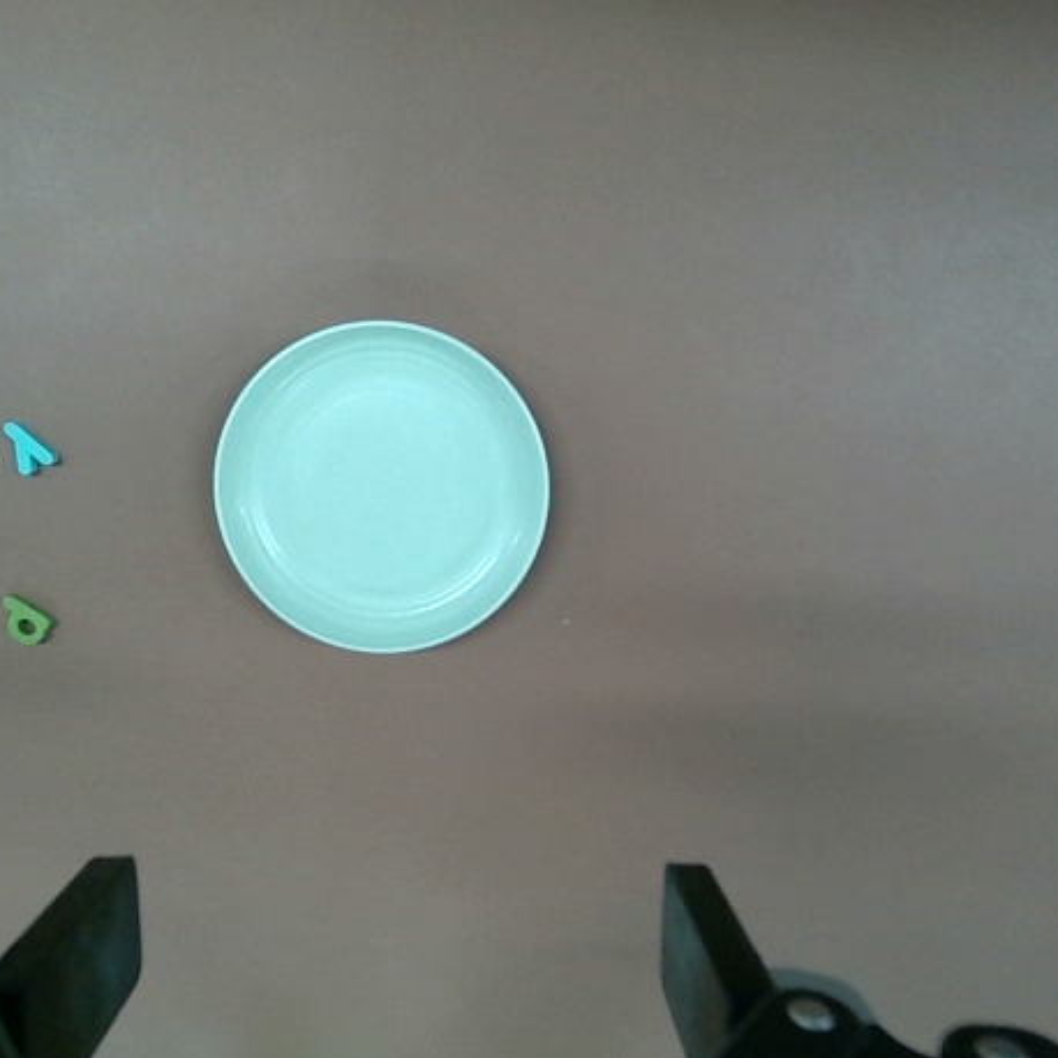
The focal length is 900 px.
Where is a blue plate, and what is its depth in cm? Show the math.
Pixel: (382, 467)
Endpoints: (215, 487), (548, 487)
Apparent span = 548 − 215 = 333 px
Actual span ≈ 19.9 cm
Depth = focal length × actual span ÷ apparent span = 900 × 19.9 ÷ 333 = 53.8 cm
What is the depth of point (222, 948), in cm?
62.5
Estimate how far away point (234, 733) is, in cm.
59.1
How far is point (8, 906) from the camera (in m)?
0.619
